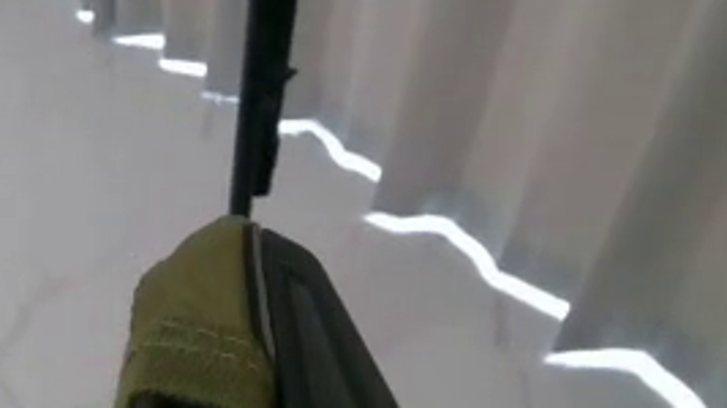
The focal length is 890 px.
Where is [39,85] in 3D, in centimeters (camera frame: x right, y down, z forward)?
(-71.7, -26.9, 189.1)

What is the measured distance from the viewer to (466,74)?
1550mm

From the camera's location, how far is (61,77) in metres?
1.925

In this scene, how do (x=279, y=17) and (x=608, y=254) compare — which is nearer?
(x=279, y=17)

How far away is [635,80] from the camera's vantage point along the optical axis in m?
1.356

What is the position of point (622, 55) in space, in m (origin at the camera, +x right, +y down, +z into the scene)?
(0.347, -0.203, 1.357)

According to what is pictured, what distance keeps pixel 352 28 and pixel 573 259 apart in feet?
1.975

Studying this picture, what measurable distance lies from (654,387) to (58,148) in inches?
44.99

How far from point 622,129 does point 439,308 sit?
15.24 inches

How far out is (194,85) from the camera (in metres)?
1.976

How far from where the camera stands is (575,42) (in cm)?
140.1

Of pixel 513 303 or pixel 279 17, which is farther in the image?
pixel 513 303

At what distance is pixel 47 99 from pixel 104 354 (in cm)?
78.7

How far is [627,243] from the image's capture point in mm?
1382

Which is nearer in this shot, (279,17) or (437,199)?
(279,17)

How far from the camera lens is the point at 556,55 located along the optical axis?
144.8 cm

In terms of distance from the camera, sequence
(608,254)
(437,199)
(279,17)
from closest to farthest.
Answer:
(279,17) → (608,254) → (437,199)

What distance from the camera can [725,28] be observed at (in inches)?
48.13

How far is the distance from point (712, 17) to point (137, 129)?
1057 millimetres

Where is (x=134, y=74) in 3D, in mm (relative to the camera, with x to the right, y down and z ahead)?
(-520, -296, 1977)

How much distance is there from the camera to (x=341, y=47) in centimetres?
178.6

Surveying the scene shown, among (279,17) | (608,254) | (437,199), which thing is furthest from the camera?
(437,199)

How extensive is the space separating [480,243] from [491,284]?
94 millimetres
